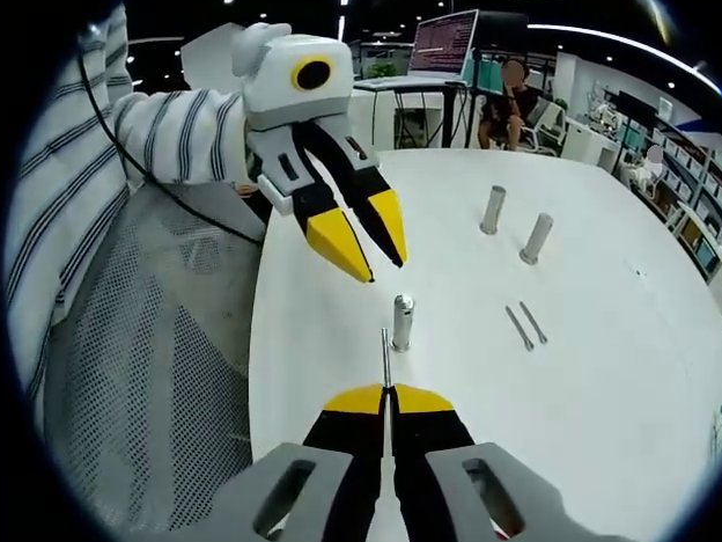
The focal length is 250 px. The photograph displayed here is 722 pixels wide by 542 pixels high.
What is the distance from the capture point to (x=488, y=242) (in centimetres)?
28.5

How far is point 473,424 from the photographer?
0.484 ft

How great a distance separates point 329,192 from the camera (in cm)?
14.3

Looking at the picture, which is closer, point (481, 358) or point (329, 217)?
point (329, 217)

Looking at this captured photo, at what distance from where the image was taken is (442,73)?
487 mm

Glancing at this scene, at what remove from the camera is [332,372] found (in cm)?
19.3

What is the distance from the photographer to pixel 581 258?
0.824 ft

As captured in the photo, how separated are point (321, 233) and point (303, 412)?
14.0cm

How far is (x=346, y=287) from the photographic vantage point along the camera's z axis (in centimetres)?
25.4

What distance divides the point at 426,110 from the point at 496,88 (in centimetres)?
67.1

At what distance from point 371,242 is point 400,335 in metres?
0.15

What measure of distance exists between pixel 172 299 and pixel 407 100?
6.339 ft

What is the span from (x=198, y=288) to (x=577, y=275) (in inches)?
18.17

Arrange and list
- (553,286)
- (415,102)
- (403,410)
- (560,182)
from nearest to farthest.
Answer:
(403,410) → (553,286) → (560,182) → (415,102)

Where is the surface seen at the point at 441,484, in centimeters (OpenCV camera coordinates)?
(1.9, 5.2, 4.0)

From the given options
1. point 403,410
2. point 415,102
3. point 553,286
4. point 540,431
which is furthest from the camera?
point 415,102

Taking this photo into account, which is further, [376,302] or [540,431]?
[376,302]

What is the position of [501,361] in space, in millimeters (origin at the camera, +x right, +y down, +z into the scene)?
(123, 80, 179)

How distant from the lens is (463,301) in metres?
0.23

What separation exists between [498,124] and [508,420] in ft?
7.39

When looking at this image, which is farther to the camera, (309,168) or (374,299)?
(374,299)

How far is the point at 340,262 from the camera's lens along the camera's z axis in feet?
0.46

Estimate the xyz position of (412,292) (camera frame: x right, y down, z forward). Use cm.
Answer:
(5.2, 2.2, 24.3)
